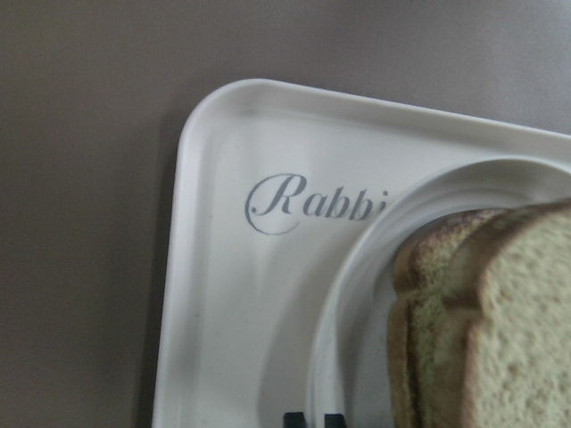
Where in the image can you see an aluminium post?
I can't tell, because I don't see any aluminium post.
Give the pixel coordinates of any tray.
column 223, row 268
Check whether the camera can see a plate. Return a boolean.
True
